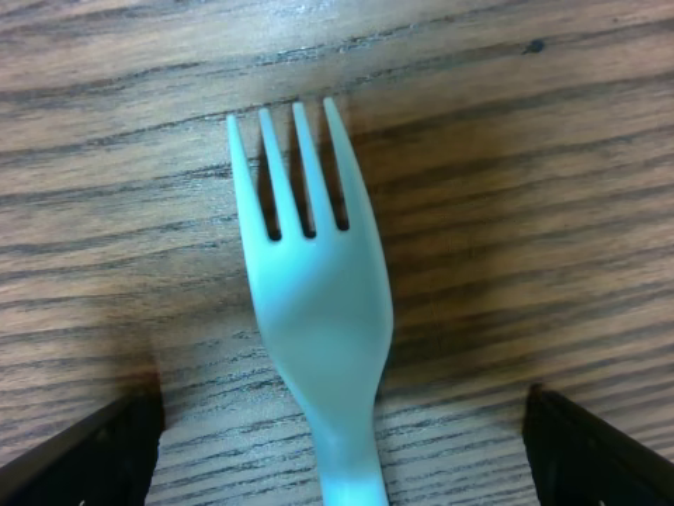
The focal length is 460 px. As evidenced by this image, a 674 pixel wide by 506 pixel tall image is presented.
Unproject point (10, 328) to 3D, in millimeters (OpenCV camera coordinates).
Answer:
(-66, 15, 91)

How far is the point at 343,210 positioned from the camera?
3.23 inches

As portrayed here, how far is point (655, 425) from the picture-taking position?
9.9 cm

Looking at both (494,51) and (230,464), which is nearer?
(494,51)

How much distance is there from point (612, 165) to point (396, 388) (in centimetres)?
6.0

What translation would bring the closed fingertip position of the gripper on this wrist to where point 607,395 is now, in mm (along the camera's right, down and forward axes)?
(58, -4, 2)

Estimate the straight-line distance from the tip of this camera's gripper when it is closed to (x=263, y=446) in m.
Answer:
0.018

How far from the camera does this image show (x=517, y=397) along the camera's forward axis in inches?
3.80

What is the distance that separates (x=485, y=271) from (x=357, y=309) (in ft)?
0.087

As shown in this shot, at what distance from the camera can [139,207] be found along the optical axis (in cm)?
8.4

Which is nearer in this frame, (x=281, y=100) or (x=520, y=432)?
(x=281, y=100)

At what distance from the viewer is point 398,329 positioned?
3.61 inches

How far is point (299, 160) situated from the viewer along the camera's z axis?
8.1cm

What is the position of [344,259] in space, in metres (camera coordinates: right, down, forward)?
(0.001, 0.001, 0.081)

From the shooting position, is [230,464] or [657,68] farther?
[230,464]

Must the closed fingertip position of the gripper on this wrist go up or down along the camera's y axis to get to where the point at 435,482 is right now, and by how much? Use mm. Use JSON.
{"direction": "down", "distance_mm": 18}

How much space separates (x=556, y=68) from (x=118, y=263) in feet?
0.286

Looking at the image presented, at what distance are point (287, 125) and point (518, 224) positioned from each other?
4.7cm

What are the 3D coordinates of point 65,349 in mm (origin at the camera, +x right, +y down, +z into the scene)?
(-56, 20, 93)

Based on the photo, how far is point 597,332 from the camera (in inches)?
3.64

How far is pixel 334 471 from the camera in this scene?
3.54 inches

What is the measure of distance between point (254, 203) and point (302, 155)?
1.2cm

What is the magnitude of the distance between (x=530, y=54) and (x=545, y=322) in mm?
51

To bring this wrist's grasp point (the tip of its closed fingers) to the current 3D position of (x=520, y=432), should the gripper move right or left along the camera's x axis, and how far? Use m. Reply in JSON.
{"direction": "right", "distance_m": 0.040}

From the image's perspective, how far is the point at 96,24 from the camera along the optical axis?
0.247ft
